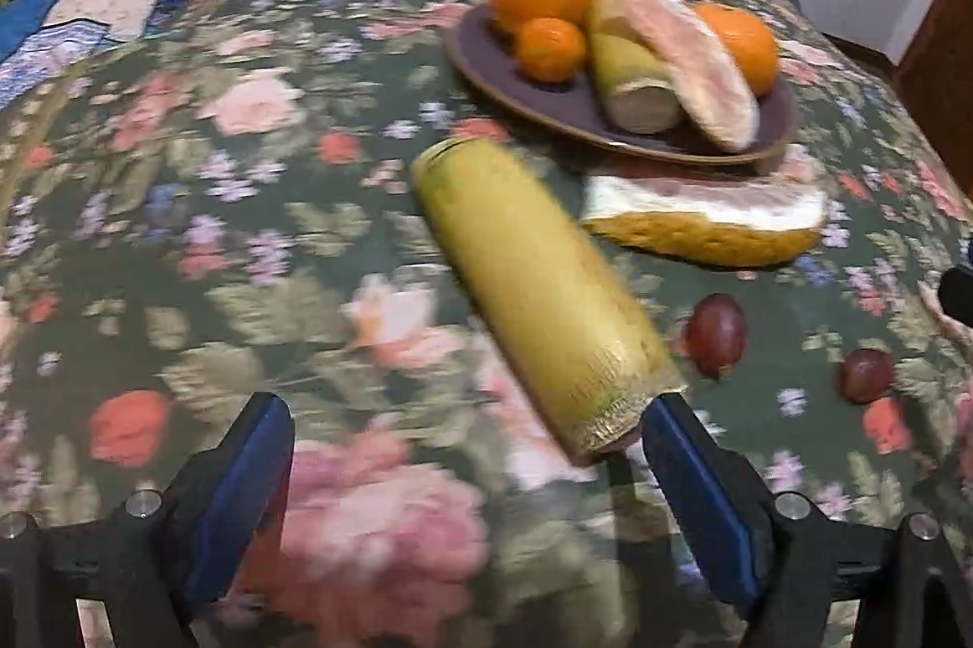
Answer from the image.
<question>Estimate the long yellow-green fruit at (535, 291)'s real width, not how big it looks in the image. Answer in cm.</question>
<answer>4.1</answer>
<question>So how far away from us is the worktop at (132, 223) in this picture? Answer in cm.</question>
<answer>16.6</answer>
<question>Compute the depth of the long yellow-green fruit at (535, 291) in camera coordinates. Answer in cm.</question>
<answer>14.3</answer>
